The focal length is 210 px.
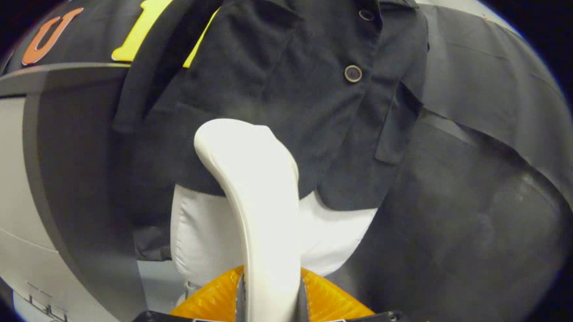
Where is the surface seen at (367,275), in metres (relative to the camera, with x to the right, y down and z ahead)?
(0.281, 0.426, 0.557)

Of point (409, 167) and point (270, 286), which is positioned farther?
point (409, 167)

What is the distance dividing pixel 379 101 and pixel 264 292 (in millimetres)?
271

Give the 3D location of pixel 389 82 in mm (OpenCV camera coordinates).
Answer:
(140, -127, 240)

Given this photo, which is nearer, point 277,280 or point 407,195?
point 277,280

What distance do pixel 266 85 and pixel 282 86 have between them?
1.5cm

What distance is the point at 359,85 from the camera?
8.62 inches

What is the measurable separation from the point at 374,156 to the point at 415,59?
21.3cm

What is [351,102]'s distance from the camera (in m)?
0.223

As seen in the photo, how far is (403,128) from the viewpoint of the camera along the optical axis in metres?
0.283

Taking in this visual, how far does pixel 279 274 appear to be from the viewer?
0.315ft

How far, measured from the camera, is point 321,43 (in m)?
0.176

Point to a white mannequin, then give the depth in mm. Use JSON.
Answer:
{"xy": [193, 240], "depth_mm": 185}

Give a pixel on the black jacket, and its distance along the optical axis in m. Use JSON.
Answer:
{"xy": [283, 78], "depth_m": 0.180}

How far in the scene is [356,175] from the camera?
0.890ft

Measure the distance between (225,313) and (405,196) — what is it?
1.994 feet

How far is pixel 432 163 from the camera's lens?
0.486 m

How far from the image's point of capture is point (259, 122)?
0.183 metres

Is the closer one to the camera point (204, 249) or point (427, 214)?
point (204, 249)
